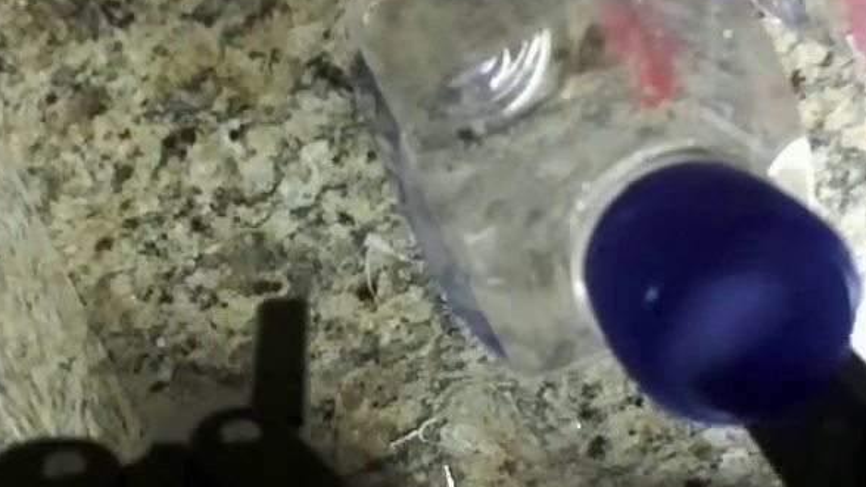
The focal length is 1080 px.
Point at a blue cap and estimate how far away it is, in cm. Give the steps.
Position in the image: (717, 264)
Edges: (620, 193), (818, 391)
Size in the image = sqrt((818 - 620)^2 + (391 - 193)^2) = 280 px
True size: about 3.4 cm
Distance from the camera = focal length * true size / size in the image = 1080 * 3.4 / 280 = 13.1 cm
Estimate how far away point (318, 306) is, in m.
0.323
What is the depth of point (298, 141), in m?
0.303
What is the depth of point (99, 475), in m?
0.113
